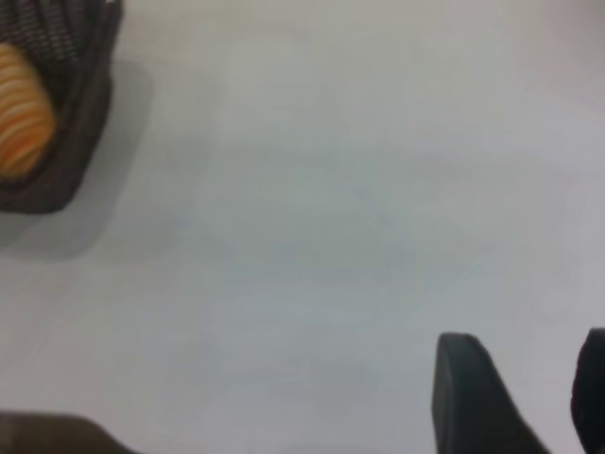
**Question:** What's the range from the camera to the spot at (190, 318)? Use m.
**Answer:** 0.428

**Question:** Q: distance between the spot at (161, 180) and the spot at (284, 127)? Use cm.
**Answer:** 11.6

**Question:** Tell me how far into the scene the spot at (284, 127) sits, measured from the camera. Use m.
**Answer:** 0.506

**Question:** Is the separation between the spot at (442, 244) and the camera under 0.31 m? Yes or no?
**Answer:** No.

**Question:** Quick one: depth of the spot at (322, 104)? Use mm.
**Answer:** 517

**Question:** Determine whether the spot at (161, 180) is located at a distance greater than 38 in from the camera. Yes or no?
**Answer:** No.

